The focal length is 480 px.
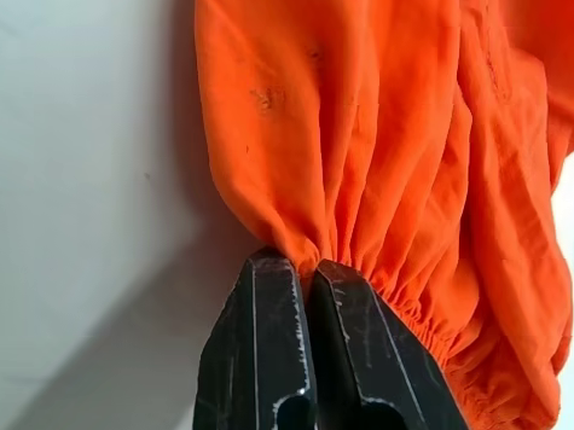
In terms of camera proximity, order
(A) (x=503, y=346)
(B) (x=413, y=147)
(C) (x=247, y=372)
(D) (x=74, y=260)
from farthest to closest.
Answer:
(A) (x=503, y=346), (B) (x=413, y=147), (D) (x=74, y=260), (C) (x=247, y=372)

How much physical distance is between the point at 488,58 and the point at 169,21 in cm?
10.0

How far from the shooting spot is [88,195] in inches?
3.21

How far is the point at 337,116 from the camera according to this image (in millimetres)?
96

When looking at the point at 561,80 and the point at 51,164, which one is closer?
the point at 51,164

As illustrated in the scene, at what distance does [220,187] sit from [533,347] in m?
0.12

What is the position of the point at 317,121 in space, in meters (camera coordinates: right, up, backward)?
(0.006, 0.018, -0.094)

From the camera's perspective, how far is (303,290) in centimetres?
8.1

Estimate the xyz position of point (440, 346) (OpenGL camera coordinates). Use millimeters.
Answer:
(41, -35, -128)

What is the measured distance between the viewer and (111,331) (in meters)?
0.09

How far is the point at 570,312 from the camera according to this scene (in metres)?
0.17

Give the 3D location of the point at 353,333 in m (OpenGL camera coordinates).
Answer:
(0.009, -0.017, -0.067)

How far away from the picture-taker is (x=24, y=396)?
8.0cm

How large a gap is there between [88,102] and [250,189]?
1.23 inches

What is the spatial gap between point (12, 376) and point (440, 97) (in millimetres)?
108

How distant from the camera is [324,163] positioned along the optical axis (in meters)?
0.10

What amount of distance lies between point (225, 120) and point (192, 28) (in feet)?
0.06

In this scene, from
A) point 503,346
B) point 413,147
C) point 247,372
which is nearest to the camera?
point 247,372

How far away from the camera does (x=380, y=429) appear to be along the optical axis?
60 millimetres

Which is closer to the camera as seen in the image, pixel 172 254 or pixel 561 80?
pixel 172 254

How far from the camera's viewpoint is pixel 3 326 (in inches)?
3.00

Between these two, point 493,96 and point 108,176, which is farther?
point 493,96

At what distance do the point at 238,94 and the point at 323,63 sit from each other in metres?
0.02
